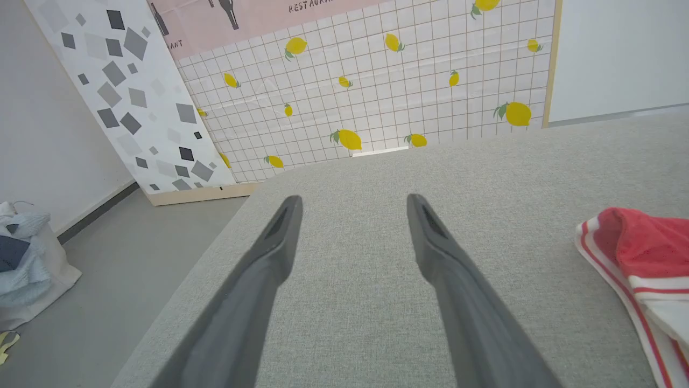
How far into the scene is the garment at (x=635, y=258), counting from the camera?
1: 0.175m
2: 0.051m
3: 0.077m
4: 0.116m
1
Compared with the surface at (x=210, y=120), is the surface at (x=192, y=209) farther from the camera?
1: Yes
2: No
1
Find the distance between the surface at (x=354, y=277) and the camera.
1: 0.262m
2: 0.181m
1
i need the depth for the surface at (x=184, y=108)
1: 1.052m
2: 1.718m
1
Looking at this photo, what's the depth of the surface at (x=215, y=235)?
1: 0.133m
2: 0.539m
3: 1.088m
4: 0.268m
3
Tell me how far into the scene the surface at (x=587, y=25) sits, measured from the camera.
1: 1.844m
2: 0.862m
2
